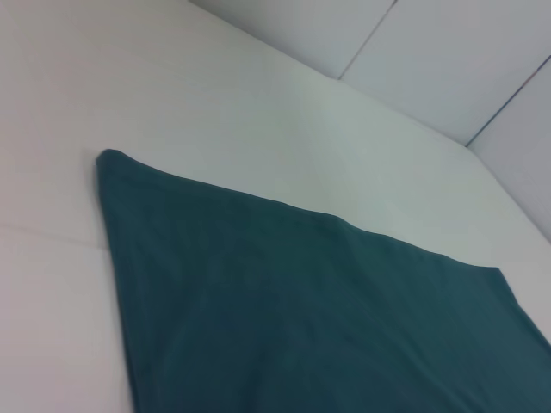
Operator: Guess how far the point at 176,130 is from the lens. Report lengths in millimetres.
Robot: Depth: 488 millimetres.
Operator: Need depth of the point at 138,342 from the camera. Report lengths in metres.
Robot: 0.289 metres from the camera.
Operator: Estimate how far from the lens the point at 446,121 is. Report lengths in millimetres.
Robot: 1083 millimetres from the camera.
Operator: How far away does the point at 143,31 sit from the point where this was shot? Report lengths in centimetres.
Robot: Its depth is about 61.5 centimetres.
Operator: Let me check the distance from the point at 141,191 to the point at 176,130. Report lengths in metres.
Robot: Around 0.117 metres.
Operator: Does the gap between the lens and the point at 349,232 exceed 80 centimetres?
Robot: nope
